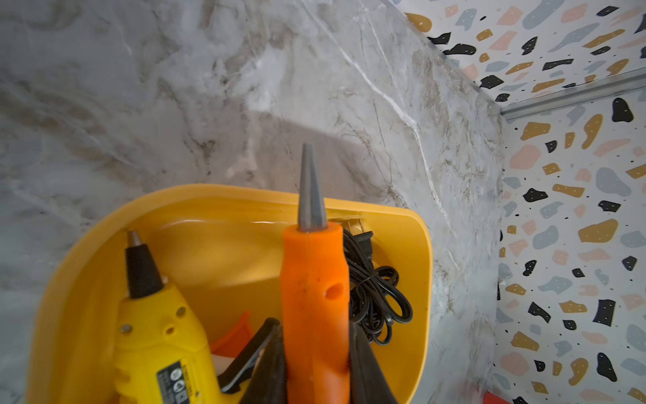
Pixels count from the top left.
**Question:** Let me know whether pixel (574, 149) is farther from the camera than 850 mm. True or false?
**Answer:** False

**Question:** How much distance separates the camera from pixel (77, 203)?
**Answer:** Roughly 115 mm.

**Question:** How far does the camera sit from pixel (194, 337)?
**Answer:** Around 103 mm.

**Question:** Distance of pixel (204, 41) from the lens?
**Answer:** Pixel (204, 41) sits about 148 mm away.

